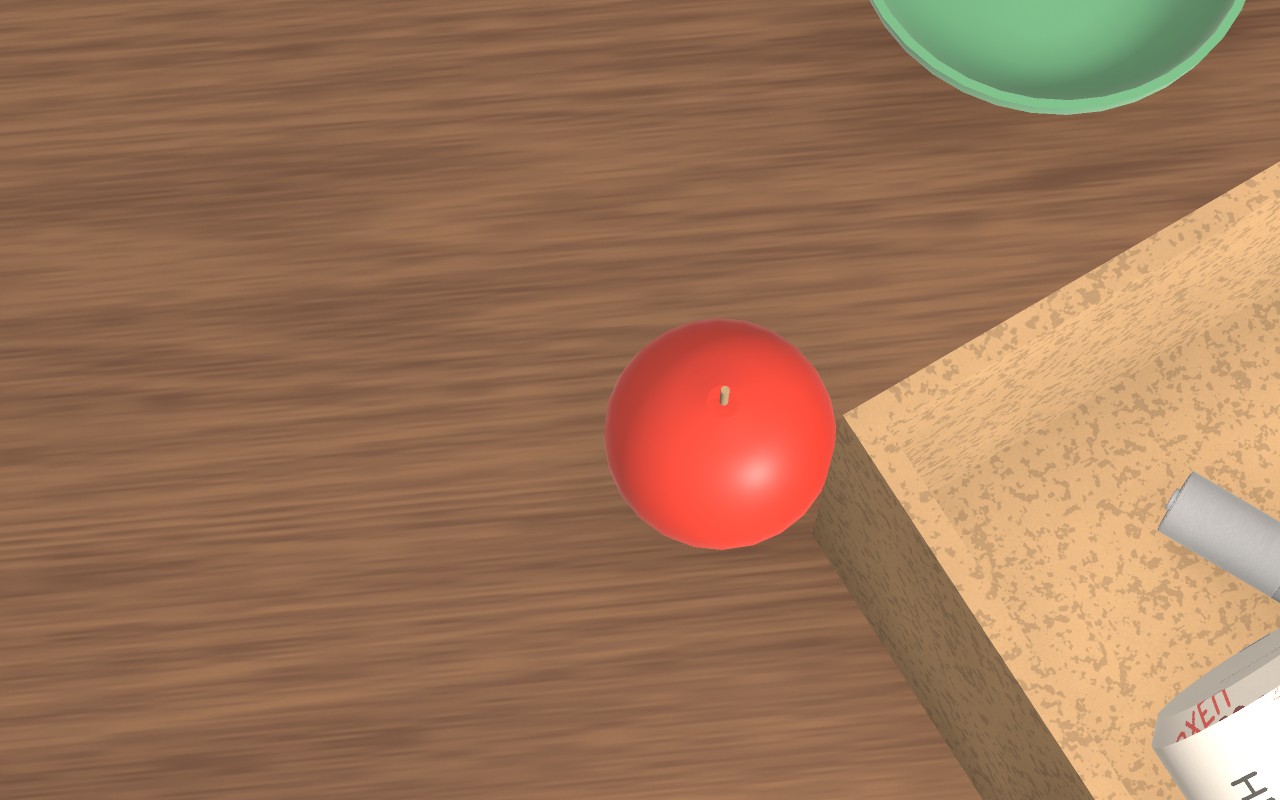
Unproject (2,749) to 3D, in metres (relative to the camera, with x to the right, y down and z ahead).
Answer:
(-0.190, 0.104, 0.817)

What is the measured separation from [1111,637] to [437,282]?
9.27 inches

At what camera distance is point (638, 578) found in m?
0.835

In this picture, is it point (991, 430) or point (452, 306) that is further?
point (452, 306)

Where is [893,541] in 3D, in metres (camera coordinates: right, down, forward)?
(0.069, 0.039, 0.748)

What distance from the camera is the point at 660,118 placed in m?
0.882

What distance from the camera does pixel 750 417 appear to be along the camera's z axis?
78.5 centimetres

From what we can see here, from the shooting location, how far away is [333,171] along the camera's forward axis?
875mm

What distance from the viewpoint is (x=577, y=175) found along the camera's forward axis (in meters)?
0.876

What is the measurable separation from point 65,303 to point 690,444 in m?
0.213

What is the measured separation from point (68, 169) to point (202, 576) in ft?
0.466

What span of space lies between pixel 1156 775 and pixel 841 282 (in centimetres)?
18.1

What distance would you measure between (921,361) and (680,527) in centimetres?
10.8

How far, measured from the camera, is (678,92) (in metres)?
0.885

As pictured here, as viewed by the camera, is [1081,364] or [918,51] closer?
[1081,364]

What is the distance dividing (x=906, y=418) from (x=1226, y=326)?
0.565 feet

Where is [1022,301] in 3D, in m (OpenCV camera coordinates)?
(0.120, -0.031, 0.864)

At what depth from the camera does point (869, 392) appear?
854 millimetres

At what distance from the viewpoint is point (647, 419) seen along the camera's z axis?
2.594ft

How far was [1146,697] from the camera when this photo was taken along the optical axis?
2.696 ft

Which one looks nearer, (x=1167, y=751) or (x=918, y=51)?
(x=1167, y=751)
